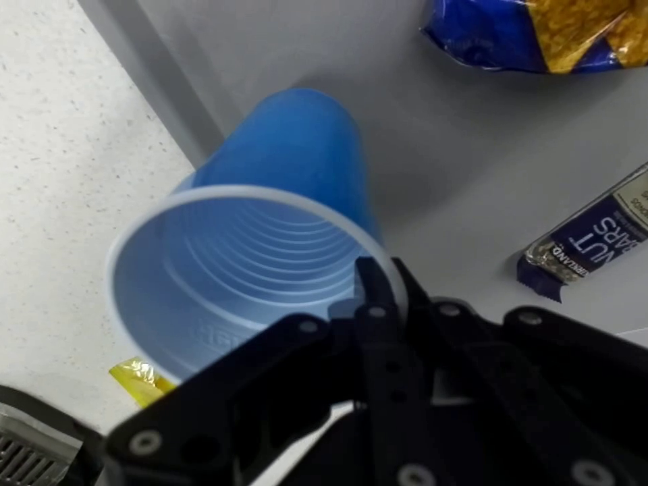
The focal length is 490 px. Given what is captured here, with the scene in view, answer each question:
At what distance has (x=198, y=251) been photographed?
19.8 centimetres

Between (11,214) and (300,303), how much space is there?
24.7cm

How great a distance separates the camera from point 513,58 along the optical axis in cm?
20.3

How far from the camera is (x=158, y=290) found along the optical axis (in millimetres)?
180

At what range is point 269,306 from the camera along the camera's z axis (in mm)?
208

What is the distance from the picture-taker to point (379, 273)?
15.2 cm

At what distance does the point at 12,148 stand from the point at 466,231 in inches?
11.47

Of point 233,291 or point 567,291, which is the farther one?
point 567,291

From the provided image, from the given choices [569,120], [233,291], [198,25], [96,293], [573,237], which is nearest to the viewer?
[233,291]

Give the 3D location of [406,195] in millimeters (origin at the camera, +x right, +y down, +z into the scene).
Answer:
(49, -29, 302)

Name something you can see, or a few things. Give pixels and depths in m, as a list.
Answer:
- nut bar (613, 226): 0.286 m

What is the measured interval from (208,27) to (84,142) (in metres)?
0.111

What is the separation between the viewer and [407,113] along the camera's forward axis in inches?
10.59

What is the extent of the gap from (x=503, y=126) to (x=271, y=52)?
0.130m

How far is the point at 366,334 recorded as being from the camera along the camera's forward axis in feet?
0.374

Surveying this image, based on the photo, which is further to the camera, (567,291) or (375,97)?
(567,291)

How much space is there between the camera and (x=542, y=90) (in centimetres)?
25.7

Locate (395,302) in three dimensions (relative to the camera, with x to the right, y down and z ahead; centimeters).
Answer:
(1.9, 1.6, 13.5)
